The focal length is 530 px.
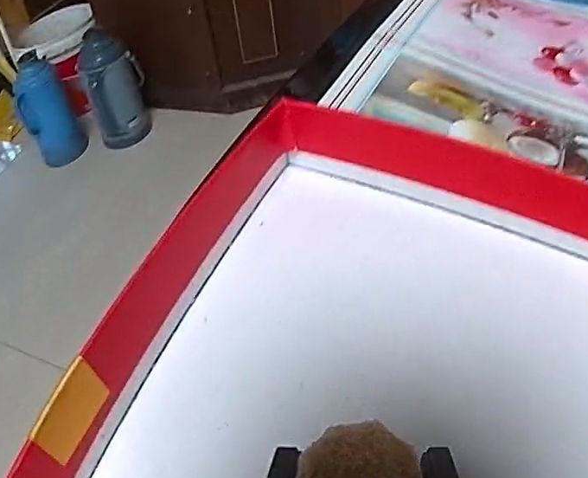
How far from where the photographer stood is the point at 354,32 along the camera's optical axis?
0.286 meters

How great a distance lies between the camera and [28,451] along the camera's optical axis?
0.107 metres

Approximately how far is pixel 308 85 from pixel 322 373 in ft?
0.504

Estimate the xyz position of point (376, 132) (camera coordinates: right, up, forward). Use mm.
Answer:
(27, 36, 177)

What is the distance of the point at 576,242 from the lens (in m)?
0.163

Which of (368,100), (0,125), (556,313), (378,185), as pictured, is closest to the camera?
(556,313)

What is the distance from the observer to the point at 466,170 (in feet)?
0.558

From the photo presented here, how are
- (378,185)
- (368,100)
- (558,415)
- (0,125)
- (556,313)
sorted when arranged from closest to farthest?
(558,415) → (556,313) → (378,185) → (368,100) → (0,125)

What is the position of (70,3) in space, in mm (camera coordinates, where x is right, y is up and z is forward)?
(-800, 858, 1645)

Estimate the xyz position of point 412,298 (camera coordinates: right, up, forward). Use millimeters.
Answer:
(36, -18, 158)

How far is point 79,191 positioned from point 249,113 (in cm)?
52.7

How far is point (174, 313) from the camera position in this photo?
0.154m

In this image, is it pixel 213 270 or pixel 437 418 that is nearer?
pixel 437 418

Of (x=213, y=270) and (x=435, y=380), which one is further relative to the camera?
(x=213, y=270)

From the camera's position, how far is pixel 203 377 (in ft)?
0.477

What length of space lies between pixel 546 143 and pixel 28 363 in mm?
1139

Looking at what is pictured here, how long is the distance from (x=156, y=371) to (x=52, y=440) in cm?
4.0

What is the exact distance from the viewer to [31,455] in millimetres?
107

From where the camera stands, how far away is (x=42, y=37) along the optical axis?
147.5 centimetres

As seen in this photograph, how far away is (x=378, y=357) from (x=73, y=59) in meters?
1.541

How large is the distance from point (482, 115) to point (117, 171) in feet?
4.442

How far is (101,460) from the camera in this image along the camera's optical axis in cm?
13.1

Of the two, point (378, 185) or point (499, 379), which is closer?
point (499, 379)
